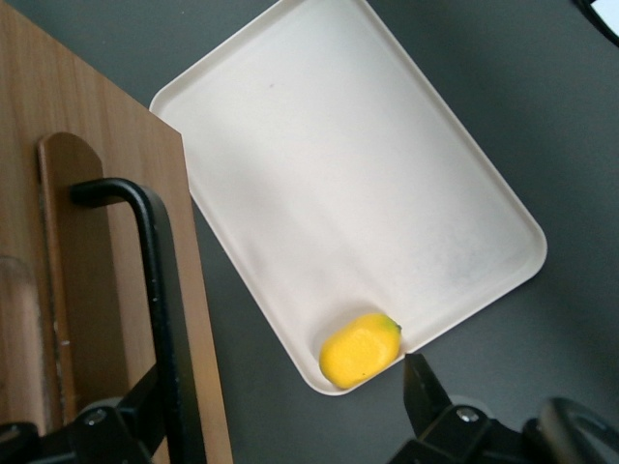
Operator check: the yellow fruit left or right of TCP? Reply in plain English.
I'm going with right.

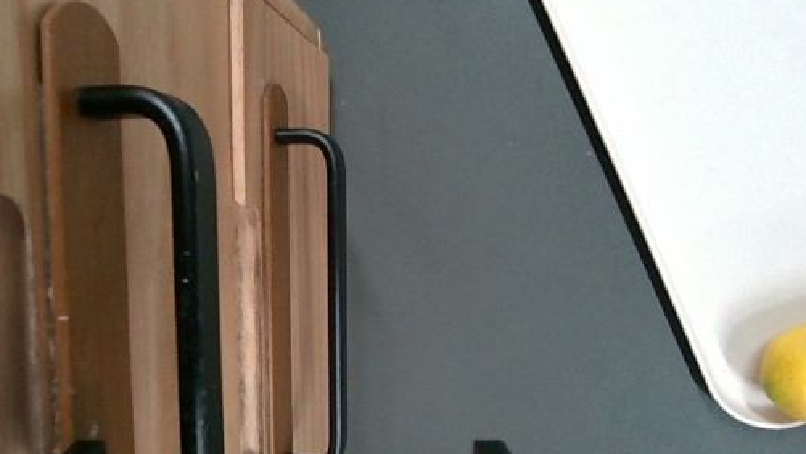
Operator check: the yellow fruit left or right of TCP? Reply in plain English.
I'm going with right.

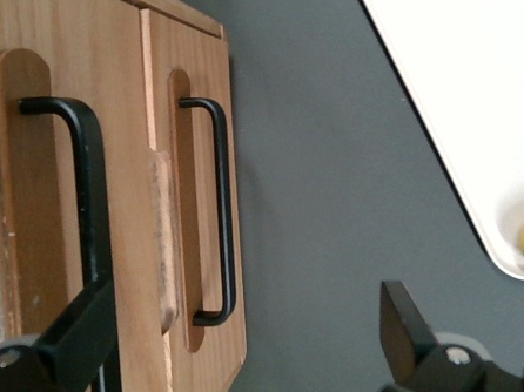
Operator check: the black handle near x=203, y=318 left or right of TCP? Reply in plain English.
I'm going with left.

